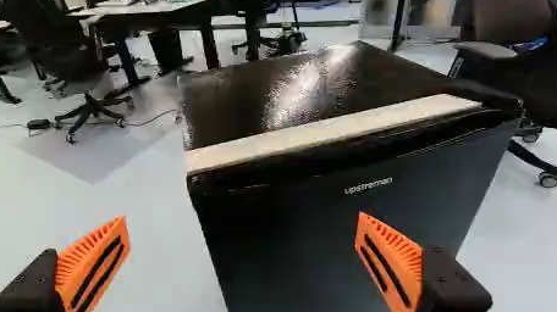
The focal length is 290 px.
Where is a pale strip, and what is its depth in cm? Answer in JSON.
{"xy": [329, 133], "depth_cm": 40.2}
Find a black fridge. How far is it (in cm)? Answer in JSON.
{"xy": [268, 93], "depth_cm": 53.2}
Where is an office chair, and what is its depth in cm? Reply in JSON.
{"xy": [530, 68], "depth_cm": 124.1}
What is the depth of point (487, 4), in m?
1.203
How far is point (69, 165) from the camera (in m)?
2.023
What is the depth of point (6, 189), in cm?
188.5
